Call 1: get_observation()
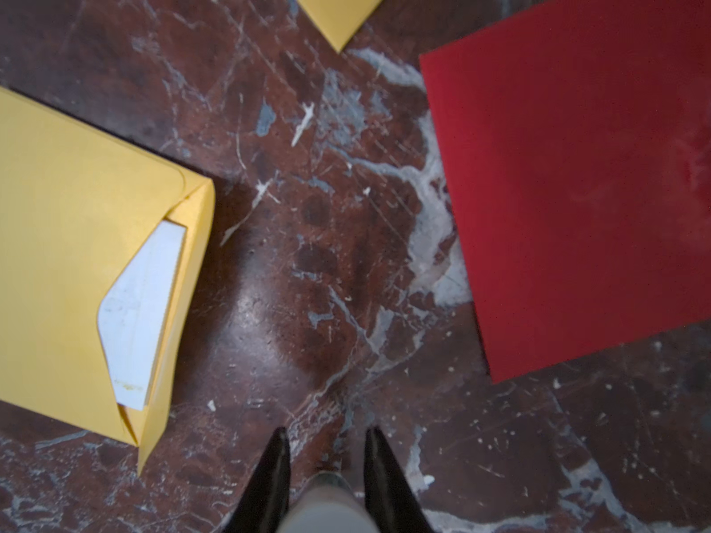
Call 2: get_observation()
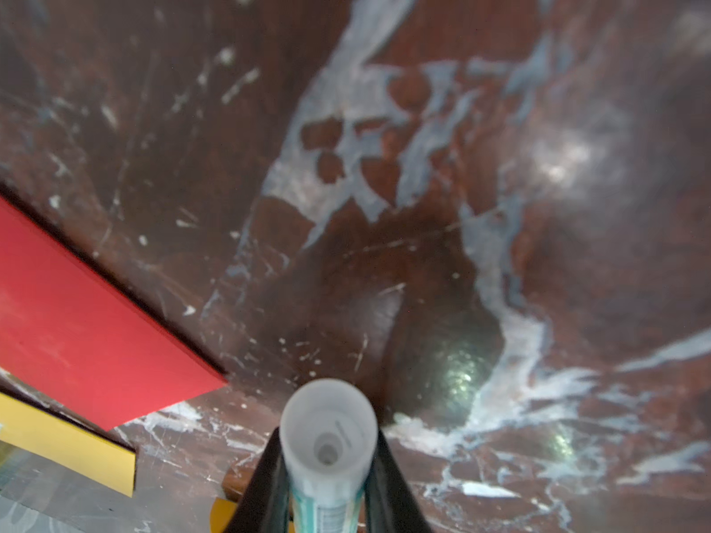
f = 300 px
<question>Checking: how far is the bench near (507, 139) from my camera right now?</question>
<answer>1.7 inches</answer>
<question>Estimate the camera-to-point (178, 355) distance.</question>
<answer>3.4 inches</answer>
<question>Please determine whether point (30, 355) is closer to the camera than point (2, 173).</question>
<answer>No</answer>
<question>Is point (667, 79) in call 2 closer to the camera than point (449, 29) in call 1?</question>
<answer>Yes</answer>
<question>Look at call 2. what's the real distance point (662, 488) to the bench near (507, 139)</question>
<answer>3.8 inches</answer>
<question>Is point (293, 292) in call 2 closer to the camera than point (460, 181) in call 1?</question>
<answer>Yes</answer>
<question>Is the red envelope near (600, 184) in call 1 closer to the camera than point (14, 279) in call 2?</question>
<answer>No</answer>
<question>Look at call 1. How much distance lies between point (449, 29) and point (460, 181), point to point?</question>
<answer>1.6 inches</answer>
